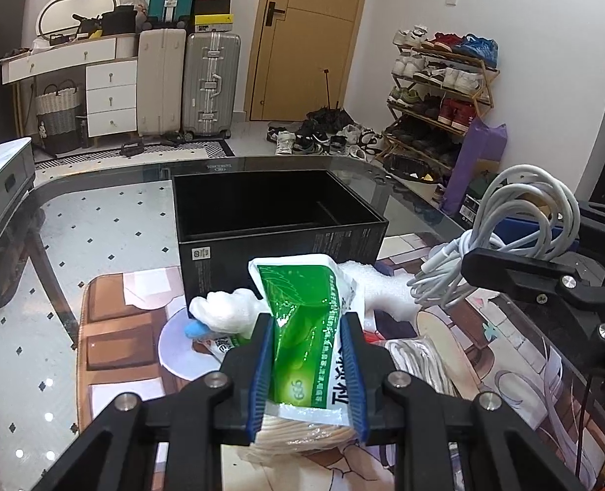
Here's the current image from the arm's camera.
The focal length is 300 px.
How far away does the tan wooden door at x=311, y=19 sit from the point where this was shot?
78.4 inches.
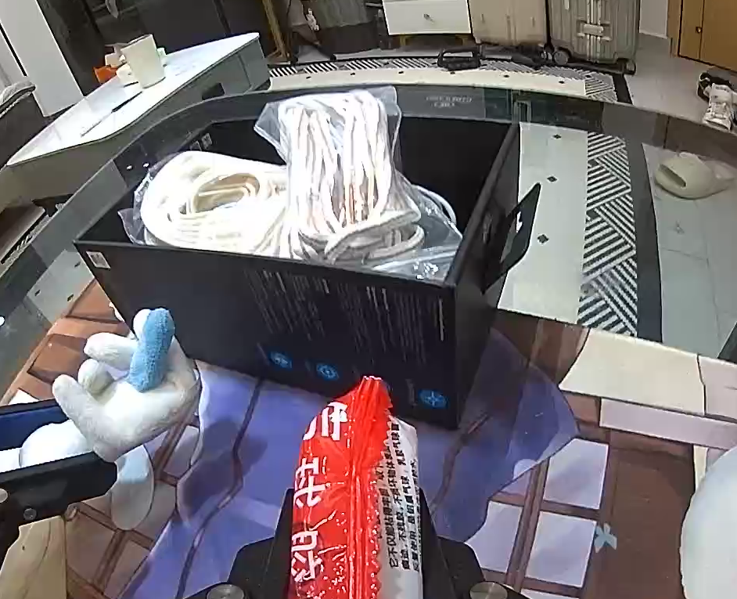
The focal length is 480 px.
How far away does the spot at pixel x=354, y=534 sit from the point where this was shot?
2.8 inches.
